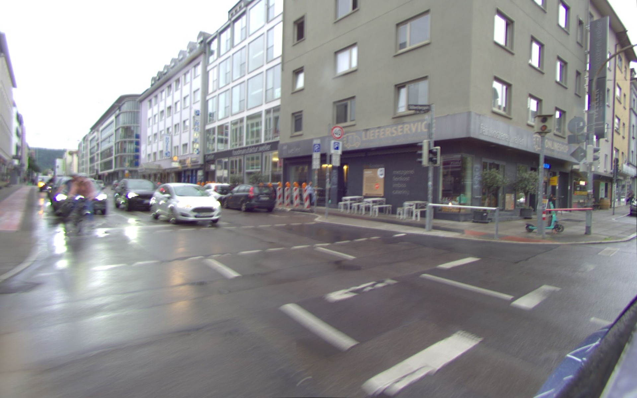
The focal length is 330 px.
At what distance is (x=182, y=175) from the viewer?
137ft

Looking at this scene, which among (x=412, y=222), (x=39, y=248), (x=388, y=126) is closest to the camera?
(x=39, y=248)

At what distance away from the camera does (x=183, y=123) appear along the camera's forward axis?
41203 millimetres

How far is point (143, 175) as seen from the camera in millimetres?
55438

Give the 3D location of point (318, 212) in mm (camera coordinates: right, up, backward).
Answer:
(257, -913, -17855)

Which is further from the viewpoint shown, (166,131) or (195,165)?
(166,131)

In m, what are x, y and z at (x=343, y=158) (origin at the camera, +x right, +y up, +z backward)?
(1.76, 2.10, -19.62)

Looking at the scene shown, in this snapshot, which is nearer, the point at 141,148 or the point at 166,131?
the point at 166,131

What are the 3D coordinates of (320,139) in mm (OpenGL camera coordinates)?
(341, 2734, -16715)

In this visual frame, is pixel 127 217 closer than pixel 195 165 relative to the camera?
Yes

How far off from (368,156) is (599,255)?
1153 cm

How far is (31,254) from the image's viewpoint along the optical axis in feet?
22.1

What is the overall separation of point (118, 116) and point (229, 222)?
78.7m

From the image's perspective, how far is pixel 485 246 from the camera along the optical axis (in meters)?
9.01

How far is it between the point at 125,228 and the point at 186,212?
79.3 inches

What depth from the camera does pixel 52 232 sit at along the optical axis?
32.3 feet

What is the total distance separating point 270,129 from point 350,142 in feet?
31.3

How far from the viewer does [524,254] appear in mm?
7889

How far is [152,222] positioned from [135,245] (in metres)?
5.41

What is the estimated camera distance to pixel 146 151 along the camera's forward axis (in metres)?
54.1

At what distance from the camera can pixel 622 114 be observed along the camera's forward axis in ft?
105

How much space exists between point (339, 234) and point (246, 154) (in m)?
19.9

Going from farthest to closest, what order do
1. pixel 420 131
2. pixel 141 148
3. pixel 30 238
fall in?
pixel 141 148, pixel 420 131, pixel 30 238
